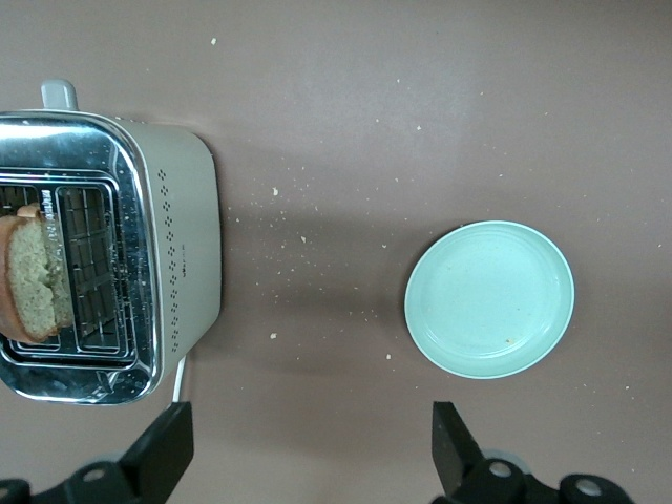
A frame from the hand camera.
Q: Where is the bread relative to my fingertips, in my own frame?
A: Left 22.5 cm, up 1.2 cm and forward 15.0 cm
Q: Should the end effector go left or right so it's aligned with the blue plate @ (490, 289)?
A: Right
Q: How far to go forward till I'm level with the blue plate?
A: Roughly 33.3 cm
Q: does the toaster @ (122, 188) fall within 40 cm of gripper tips
Return a boolean.
A: True
